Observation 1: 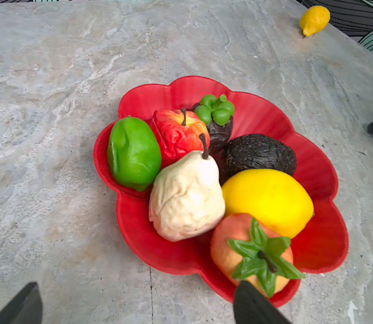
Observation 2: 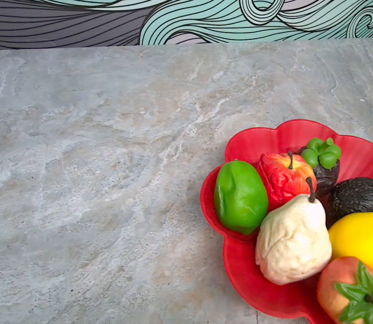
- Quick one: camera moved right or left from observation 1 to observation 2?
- left
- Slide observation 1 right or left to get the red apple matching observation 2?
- right
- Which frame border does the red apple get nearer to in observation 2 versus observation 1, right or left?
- right
